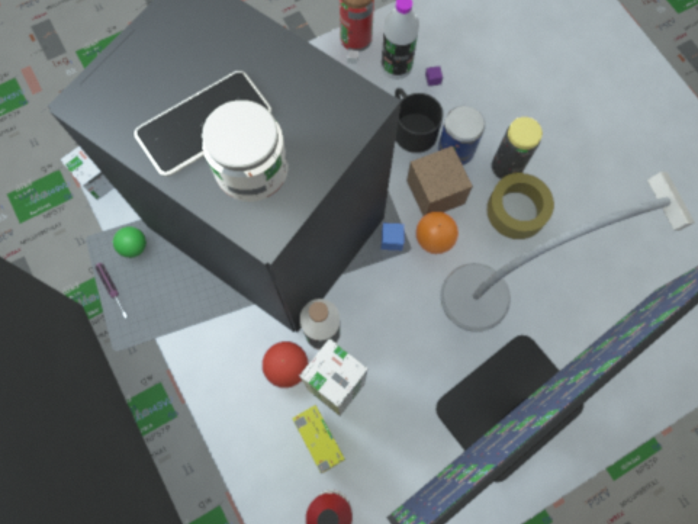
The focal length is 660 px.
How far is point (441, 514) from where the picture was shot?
0.63 meters

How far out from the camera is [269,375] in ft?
3.58

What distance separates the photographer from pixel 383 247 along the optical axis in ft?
3.95

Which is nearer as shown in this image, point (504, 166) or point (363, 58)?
point (504, 166)

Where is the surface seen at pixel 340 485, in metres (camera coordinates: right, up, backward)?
(-0.014, -0.371, -1.099)

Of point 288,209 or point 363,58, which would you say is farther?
point 363,58

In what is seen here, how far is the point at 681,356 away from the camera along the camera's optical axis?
3.807 ft

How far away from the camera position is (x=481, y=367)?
3.756 feet

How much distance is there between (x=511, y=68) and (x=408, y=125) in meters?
0.26

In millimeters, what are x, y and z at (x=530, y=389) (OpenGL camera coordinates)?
(315, -222, -1134)

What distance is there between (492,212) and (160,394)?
3.749 ft

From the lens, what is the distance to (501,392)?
1.13m

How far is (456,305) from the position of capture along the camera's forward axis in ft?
3.84

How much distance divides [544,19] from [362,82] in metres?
0.72

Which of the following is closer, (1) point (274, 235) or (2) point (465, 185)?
(1) point (274, 235)

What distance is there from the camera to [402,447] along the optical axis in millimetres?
1116

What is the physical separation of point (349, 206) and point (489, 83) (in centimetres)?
56.3

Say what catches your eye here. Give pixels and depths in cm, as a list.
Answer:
- phone [186, 121]: 81.2 cm
- jar [245, 150]: 70.4 cm
- bottle [319, 322]: 102.1 cm
- mug [418, 119]: 129.4 cm
